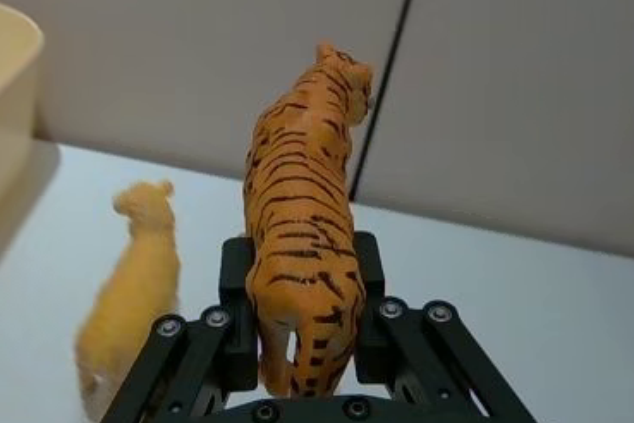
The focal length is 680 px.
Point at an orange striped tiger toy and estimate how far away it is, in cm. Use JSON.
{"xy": [311, 184], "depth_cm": 16.5}
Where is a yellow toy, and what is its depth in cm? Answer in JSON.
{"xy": [133, 294], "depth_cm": 24.4}
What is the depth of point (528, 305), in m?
0.367
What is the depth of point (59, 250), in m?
0.329
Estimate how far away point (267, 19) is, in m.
0.366
